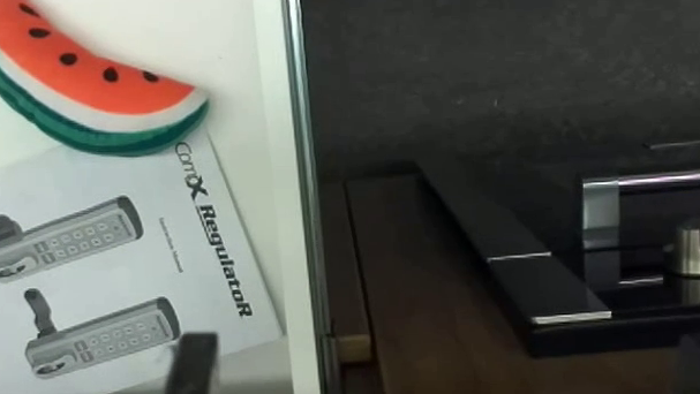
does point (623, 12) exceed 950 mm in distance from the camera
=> Yes
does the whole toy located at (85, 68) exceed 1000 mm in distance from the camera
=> No
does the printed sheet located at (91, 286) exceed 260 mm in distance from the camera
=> Yes
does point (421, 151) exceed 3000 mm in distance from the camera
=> No
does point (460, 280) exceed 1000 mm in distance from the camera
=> No
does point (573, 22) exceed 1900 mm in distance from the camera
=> No
